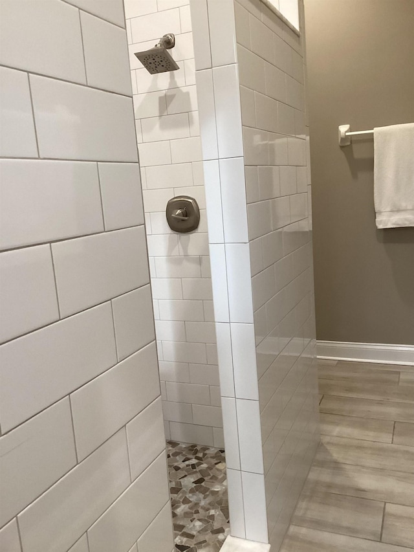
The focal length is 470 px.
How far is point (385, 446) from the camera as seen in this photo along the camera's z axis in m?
2.13

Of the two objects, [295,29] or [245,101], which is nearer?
[245,101]

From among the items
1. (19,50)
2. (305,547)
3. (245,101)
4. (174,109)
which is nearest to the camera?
(19,50)

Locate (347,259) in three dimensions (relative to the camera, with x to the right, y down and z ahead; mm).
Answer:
(892, -103, 3006)

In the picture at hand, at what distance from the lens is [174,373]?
227 centimetres

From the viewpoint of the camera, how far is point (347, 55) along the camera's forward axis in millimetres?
2768

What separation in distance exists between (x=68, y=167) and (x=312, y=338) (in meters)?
1.68

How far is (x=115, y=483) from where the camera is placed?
733 millimetres

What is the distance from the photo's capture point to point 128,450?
2.51 feet

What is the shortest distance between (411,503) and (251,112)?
1.51 metres

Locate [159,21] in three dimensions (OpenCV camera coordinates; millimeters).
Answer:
(-196, -1050, 1945)

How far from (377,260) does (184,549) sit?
2013 mm

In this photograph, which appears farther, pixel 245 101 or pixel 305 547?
pixel 305 547

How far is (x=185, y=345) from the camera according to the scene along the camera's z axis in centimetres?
222

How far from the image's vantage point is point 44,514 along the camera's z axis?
1.95 feet

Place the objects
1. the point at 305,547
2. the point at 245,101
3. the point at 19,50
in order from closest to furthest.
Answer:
the point at 19,50 → the point at 245,101 → the point at 305,547

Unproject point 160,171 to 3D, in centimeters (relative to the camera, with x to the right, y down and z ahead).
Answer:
(-21, -46, 208)

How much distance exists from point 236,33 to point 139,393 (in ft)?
3.11

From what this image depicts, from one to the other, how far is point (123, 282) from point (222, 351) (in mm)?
733

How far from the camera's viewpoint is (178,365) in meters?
2.26

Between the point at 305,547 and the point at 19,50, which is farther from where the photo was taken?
the point at 305,547

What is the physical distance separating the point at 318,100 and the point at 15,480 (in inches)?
111

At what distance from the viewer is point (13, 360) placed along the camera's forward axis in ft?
1.79
